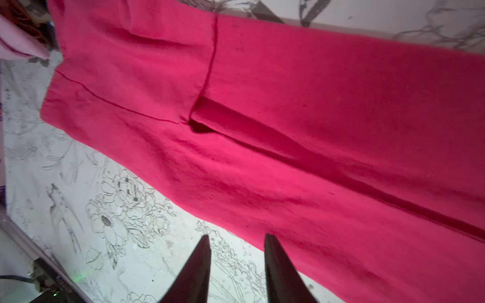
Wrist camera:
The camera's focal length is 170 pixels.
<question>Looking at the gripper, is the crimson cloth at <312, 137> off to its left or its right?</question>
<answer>right</answer>
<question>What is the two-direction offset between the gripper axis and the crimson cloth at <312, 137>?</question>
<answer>right by 61 millimetres, then up by 32 millimetres</answer>
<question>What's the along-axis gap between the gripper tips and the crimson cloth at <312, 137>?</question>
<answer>70 millimetres</answer>
